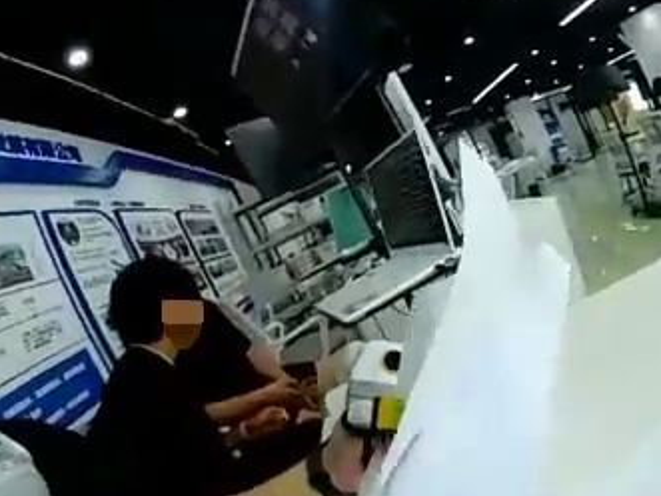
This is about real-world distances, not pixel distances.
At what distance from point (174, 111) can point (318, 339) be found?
8.166 feet

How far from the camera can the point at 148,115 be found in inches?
137.79

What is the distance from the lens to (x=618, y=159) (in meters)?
3.811

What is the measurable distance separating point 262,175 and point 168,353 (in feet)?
2.741

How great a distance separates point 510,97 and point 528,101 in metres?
0.234

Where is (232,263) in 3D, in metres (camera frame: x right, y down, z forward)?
(-1.038, 0.137, 4.405)

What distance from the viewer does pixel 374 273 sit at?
0.961m

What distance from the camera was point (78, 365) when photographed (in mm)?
1604

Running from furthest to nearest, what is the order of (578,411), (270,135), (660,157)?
1. (660,157)
2. (270,135)
3. (578,411)

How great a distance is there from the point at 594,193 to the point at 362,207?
4006mm

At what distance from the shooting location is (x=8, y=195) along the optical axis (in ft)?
5.329

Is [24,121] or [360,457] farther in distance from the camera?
[24,121]

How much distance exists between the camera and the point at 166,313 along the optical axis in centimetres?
98.2

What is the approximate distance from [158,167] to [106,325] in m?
2.138

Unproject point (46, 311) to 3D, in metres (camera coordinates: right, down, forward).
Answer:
(-1.272, 0.205, 1.563)

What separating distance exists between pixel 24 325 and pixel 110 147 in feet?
6.344

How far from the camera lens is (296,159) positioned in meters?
1.672

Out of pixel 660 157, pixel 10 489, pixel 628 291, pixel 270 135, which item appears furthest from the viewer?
pixel 660 157

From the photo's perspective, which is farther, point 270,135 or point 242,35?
point 270,135

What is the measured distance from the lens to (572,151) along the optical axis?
4.643m

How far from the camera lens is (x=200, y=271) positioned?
3.517 m

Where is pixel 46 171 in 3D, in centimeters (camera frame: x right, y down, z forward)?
(-161.1, -53.8, 200.4)
